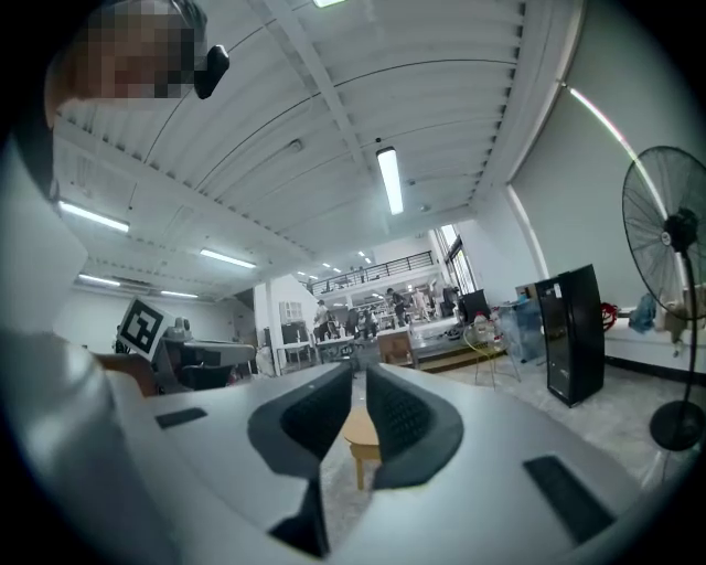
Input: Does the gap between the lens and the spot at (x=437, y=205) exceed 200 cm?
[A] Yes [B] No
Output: A
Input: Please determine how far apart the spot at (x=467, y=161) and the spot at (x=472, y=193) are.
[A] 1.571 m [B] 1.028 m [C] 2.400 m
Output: B
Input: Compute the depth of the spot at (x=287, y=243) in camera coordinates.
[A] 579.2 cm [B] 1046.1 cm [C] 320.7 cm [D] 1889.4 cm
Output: C
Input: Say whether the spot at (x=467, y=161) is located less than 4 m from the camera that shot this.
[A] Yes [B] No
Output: A
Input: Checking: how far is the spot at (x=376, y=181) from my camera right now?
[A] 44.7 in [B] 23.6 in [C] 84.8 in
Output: C
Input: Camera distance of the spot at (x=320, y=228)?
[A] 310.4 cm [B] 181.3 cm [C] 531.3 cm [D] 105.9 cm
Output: A
